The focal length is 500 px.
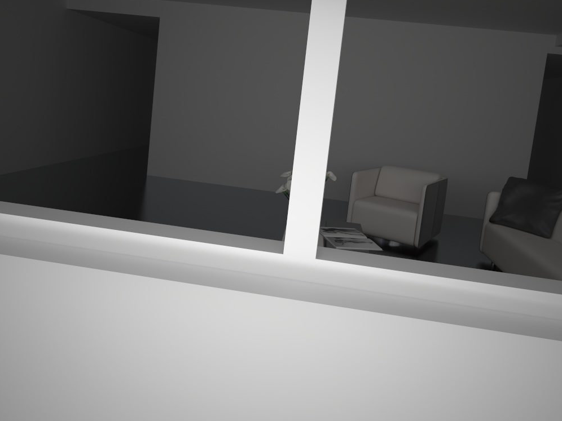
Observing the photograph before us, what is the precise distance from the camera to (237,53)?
6.69 metres

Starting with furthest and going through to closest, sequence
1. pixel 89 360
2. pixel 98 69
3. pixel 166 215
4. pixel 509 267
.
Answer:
pixel 98 69
pixel 166 215
pixel 509 267
pixel 89 360

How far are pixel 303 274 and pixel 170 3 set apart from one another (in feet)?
21.0

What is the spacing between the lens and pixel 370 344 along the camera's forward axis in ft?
5.27

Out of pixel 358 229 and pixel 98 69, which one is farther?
pixel 98 69

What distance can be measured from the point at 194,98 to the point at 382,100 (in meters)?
2.62

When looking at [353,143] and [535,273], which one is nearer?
[535,273]

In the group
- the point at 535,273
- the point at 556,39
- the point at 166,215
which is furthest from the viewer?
the point at 556,39

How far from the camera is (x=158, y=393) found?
5.68ft

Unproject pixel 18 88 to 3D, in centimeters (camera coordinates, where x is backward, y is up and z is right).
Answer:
(-615, 154, -333)

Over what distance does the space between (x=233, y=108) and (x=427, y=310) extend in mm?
6014

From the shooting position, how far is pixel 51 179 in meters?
6.20

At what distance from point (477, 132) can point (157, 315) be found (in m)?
5.88

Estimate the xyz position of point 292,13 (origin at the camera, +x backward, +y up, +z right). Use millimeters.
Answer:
(-6492, 2667, 151)

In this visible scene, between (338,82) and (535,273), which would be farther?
(338,82)

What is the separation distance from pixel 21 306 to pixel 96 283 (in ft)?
0.94

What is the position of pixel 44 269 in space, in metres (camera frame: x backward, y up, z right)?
(-1.69, -0.20, -0.79)

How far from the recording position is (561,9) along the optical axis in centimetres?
478

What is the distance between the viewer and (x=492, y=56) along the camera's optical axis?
631cm

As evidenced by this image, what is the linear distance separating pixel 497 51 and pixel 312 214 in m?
6.13

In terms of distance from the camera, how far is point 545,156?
941 centimetres

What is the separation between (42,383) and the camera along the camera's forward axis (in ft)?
5.83

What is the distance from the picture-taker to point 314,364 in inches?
64.6
